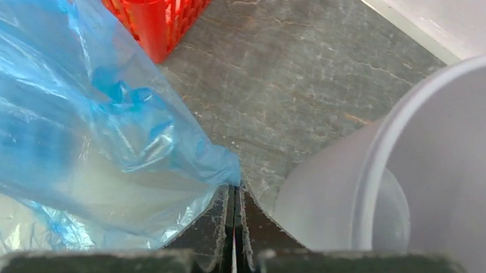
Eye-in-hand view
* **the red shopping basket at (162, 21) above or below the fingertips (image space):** above
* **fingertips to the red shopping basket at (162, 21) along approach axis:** 0.202 meters
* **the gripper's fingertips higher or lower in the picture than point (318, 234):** higher
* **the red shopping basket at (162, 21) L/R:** left
